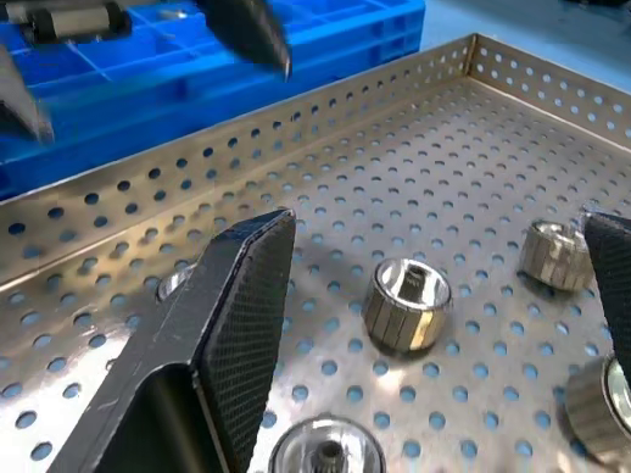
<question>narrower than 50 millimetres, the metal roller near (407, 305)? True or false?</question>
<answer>true</answer>
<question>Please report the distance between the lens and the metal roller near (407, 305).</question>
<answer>Its depth is about 19.2 centimetres.</answer>
